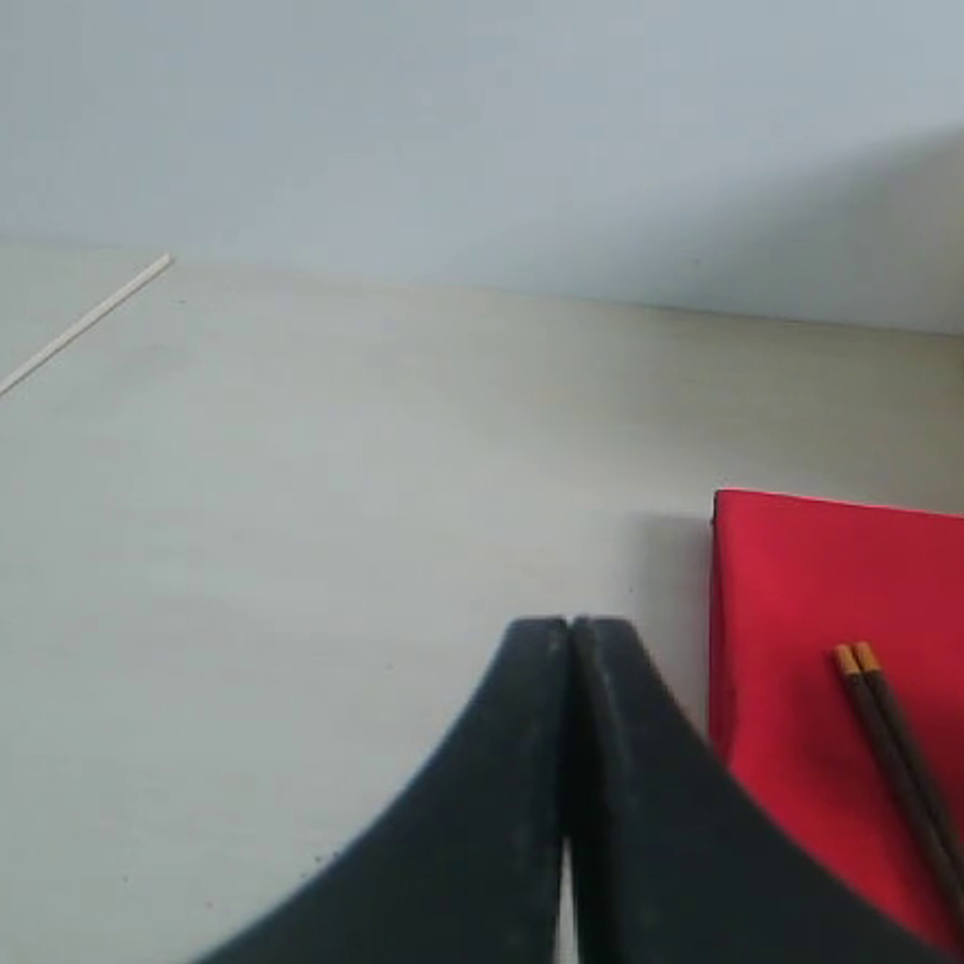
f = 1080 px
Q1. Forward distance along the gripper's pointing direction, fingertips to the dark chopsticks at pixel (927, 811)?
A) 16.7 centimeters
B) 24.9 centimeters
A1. A)

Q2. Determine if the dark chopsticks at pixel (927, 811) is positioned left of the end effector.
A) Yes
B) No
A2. B)

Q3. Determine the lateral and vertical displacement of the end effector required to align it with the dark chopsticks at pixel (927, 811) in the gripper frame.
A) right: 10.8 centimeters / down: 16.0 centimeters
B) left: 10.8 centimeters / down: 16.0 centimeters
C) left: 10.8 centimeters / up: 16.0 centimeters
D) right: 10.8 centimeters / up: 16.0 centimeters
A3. A)

